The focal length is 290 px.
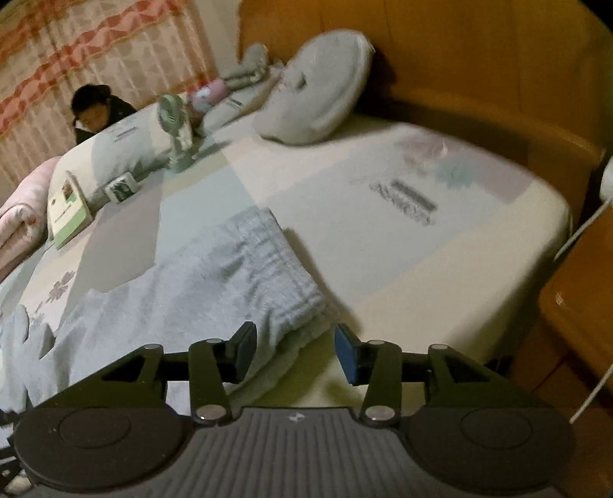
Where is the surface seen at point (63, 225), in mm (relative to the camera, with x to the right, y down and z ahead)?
(-775, -87, 668)

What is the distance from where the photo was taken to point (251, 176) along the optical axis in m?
0.487

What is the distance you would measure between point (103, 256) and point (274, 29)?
0.963 meters

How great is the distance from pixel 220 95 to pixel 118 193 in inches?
22.24

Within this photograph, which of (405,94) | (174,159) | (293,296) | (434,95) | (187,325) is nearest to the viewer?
(293,296)

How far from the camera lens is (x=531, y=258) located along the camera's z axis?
0.197 metres

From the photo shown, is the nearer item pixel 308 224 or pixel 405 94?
pixel 308 224

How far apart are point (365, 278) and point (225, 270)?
0.410 ft

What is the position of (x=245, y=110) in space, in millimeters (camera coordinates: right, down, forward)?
(-213, -498, 921)

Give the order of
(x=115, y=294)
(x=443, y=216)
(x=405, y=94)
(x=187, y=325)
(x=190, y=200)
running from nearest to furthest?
(x=187, y=325) < (x=443, y=216) < (x=115, y=294) < (x=405, y=94) < (x=190, y=200)

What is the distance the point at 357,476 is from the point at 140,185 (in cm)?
87.8

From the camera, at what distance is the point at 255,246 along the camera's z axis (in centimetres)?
25.5

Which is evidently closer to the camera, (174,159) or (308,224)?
(308,224)

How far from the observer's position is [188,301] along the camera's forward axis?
0.822 feet

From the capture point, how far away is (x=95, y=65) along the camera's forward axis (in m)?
1.528

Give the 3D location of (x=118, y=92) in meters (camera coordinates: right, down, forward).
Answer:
(-1.577, -1.362, 1.772)

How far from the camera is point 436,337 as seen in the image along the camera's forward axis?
0.182 m

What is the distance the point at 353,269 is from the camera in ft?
0.833

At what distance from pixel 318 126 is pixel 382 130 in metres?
0.119

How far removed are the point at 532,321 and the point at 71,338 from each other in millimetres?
503

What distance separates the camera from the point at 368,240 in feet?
0.898

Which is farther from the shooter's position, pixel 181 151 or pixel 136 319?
pixel 181 151

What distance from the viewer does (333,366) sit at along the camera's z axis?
0.196m
